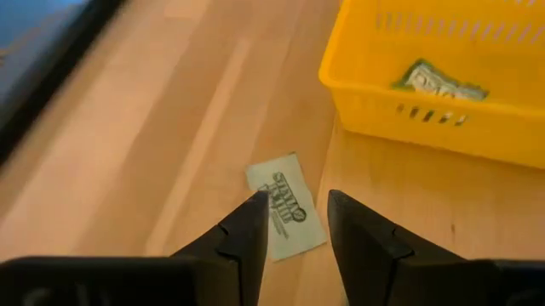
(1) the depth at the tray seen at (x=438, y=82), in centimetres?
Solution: 16.8
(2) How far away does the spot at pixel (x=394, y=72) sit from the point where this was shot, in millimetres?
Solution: 190
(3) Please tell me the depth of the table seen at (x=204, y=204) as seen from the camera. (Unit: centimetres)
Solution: 17.2
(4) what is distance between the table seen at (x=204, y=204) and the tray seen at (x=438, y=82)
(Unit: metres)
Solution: 0.163
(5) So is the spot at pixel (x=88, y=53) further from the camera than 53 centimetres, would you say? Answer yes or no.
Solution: No.
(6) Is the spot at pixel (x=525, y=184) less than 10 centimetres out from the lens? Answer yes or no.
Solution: No.
